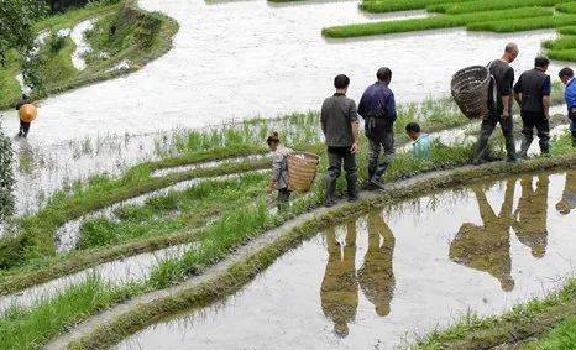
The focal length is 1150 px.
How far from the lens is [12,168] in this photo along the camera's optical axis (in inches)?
890

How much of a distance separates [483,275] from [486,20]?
86.7ft

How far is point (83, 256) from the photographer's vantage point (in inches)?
588

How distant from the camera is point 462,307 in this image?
11673mm

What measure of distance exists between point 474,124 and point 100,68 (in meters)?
17.0

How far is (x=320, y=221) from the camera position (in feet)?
48.2

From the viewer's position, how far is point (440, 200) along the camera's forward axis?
1563 cm

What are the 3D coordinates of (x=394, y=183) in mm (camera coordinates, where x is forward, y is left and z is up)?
(16051, -1499, -121)

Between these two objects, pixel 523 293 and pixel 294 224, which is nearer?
pixel 523 293

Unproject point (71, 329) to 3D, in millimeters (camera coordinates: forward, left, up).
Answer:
(11480, 2153, -1533)

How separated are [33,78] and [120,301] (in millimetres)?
6250

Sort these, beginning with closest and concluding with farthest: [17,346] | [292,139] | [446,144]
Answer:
1. [17,346]
2. [446,144]
3. [292,139]

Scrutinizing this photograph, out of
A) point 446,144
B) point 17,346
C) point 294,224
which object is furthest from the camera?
point 446,144

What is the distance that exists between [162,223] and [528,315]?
836 centimetres

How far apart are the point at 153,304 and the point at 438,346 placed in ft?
10.8

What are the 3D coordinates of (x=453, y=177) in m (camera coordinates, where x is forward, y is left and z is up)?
(16.37, -2.36, -0.03)

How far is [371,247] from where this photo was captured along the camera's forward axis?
13.9m

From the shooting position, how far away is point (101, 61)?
4083 cm

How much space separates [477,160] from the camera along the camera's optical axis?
16.9 metres

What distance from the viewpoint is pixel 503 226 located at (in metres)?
14.4

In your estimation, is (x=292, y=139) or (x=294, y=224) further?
(x=292, y=139)

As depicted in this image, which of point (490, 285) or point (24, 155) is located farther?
point (24, 155)

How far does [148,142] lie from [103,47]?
23.4 meters
